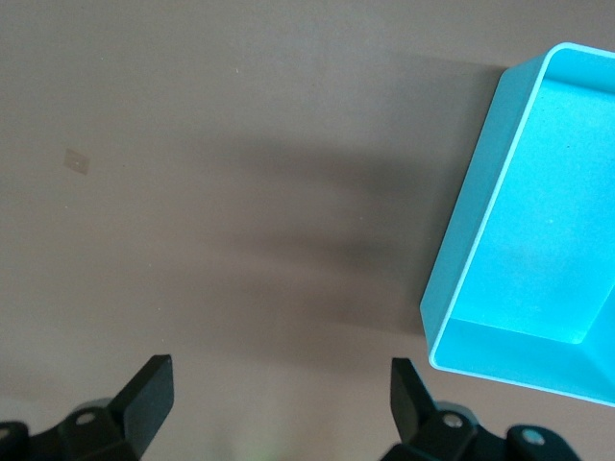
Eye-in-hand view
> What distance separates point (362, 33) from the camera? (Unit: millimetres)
383
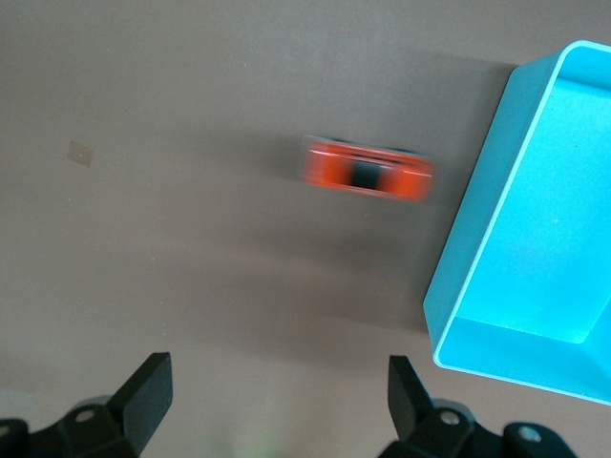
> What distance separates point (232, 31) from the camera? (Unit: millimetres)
386
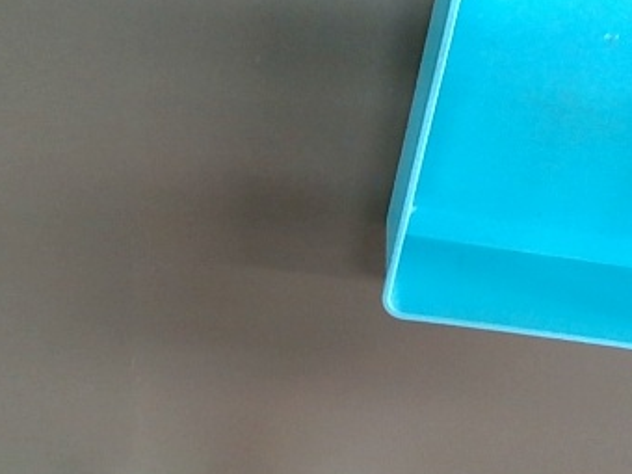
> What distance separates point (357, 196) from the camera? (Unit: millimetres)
506
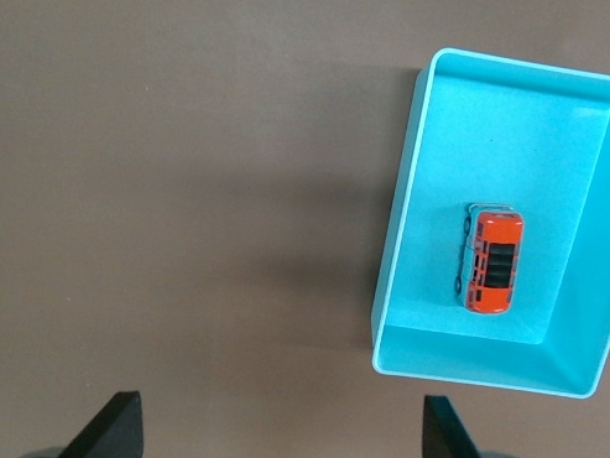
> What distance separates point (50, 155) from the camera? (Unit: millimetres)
543
